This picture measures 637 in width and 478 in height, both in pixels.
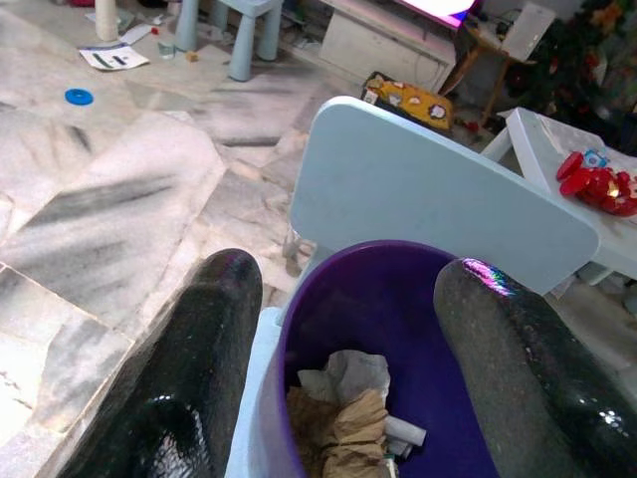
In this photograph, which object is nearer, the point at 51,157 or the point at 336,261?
the point at 336,261

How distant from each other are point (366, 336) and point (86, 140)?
101.6 centimetres

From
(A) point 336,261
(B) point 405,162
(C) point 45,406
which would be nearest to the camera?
(A) point 336,261

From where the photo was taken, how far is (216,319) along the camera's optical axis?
0.071 meters

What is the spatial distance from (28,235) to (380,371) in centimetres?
84.6

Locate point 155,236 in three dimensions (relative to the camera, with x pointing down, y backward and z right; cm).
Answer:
(-0.2, -100.9, -41.1)

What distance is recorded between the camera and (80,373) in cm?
77.3

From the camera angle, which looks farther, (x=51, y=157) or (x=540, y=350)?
(x=51, y=157)

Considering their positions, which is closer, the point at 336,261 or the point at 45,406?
the point at 336,261

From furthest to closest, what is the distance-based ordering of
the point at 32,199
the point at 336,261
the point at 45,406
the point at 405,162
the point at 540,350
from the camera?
the point at 32,199
the point at 45,406
the point at 405,162
the point at 336,261
the point at 540,350

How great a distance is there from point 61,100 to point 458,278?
4.627ft

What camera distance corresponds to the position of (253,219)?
1151mm

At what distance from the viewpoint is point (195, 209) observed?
1.102 meters

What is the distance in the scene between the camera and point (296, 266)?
3.581 ft

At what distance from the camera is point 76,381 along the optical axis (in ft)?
2.504

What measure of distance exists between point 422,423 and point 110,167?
39.48 inches

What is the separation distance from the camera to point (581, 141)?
1.117 m

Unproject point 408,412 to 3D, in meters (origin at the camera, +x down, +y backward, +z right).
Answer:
(0.227, -0.521, 0.114)

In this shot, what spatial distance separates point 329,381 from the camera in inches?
20.01

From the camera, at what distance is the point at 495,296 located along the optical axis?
0.077 meters

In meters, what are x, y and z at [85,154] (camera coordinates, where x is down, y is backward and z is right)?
(-0.222, -1.089, -0.636)

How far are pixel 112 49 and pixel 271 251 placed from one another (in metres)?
0.960

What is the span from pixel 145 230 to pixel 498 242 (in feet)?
2.728
